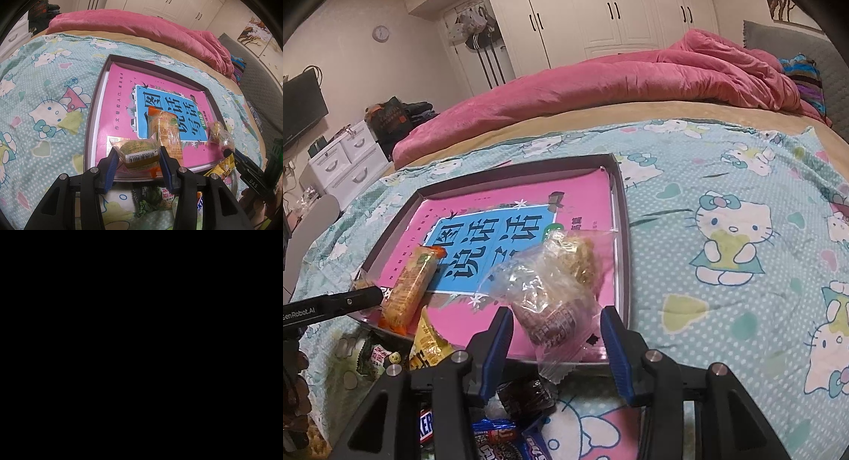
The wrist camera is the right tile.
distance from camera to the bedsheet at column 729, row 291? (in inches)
5.4
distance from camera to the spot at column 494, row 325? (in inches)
3.6
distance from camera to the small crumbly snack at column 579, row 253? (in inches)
5.9
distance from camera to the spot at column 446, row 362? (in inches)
2.6
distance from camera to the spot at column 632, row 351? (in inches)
3.1
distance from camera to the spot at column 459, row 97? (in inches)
104.3
